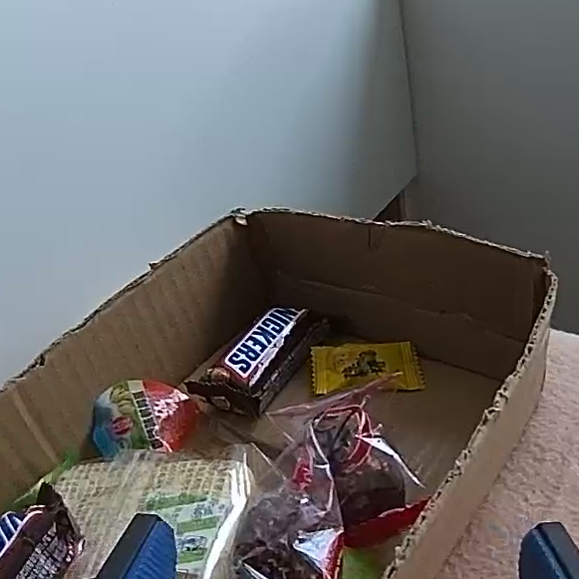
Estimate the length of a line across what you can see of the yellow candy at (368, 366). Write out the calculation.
Real span ≈ 4.8 cm
Edges: (310, 370), (419, 364)
Span in the image = √((419 - 310)² + (370 - 364)²) = 109 px
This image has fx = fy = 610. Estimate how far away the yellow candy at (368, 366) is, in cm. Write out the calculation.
Distance from the camera = focal length · real span / span in the image = 610 · 4.8 / 109 = 26.9 cm
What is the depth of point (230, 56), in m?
0.406
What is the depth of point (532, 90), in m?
0.594
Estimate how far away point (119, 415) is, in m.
0.248
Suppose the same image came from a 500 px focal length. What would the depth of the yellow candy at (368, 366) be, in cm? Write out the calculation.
Distance from the camera = focal length · real span / span in the image = 500 · 4.8 / 109 = 22.0 cm
